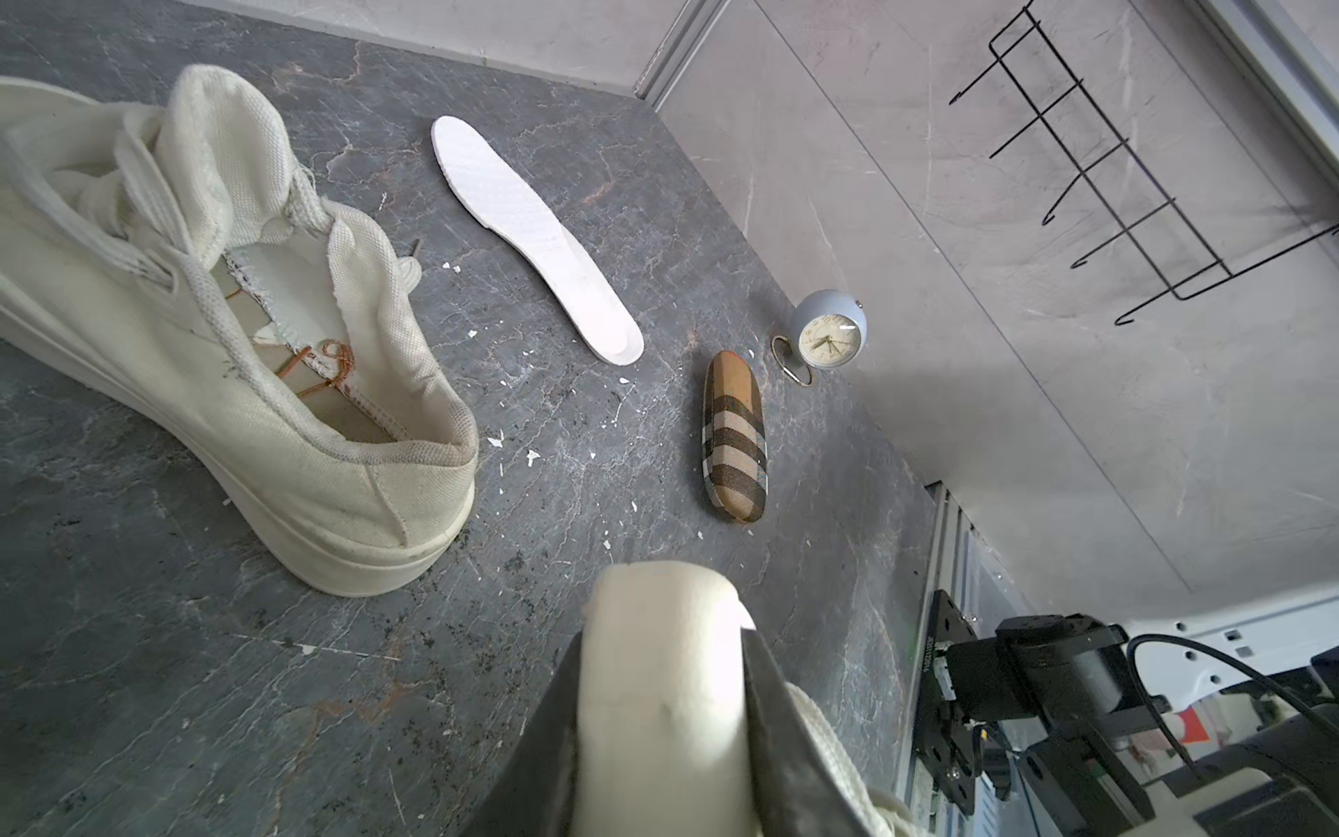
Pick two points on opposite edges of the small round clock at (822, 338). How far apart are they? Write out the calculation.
Actual span ≈ 8.6 cm
Opposite edges: (799, 304), (840, 365)
Span in the image = √((840 - 799)² + (365 - 304)²) = 73 px
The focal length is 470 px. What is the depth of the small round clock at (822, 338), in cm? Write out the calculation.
Depth = focal length · actual span / span in the image = 470 · 8.6 / 73 = 55.4 cm
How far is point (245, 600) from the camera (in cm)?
18.9
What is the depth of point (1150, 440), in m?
0.57
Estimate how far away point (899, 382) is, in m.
0.70
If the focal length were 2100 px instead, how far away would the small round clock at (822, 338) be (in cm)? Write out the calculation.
Depth = focal length · actual span / span in the image = 2100 · 8.6 / 73 = 247.4 cm
